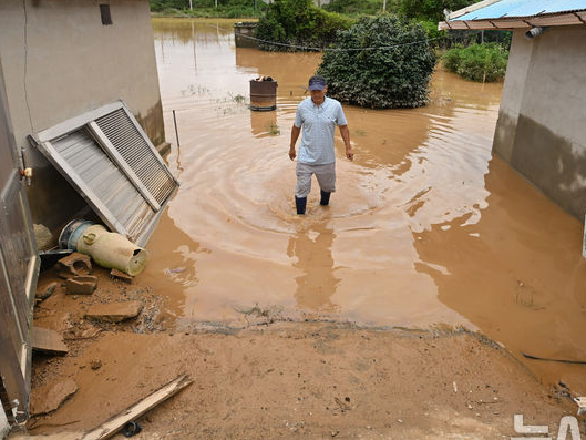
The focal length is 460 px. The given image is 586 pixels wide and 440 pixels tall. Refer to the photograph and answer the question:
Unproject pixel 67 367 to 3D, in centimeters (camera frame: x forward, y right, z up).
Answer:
(358, -173, -113)

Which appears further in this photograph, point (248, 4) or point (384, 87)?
point (248, 4)

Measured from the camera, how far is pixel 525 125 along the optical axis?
311 inches

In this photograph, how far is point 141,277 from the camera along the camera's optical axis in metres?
5.02

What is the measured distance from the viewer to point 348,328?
4.19m

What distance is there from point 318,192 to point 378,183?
1155mm

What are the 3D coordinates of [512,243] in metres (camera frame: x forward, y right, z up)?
(5.79, 2.80, -0.30)

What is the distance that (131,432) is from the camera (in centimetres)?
273

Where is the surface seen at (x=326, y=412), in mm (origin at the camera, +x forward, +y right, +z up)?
(3015, 219, -1262)

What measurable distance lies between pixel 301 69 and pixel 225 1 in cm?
4053

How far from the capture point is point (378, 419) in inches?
116

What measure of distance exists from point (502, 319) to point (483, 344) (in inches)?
19.9

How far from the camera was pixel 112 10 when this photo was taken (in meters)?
7.37

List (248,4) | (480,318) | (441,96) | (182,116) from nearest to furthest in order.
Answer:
(480,318) < (182,116) < (441,96) < (248,4)

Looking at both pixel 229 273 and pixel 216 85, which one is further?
pixel 216 85

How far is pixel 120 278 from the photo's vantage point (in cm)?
487

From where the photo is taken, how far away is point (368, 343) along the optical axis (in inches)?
154

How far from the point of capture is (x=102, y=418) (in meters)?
3.06

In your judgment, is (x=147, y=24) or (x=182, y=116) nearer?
(x=147, y=24)

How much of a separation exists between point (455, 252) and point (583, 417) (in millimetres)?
2767

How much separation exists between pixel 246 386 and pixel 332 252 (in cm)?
257

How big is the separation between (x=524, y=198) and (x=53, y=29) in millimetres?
7039

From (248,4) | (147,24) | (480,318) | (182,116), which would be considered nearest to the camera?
(480,318)
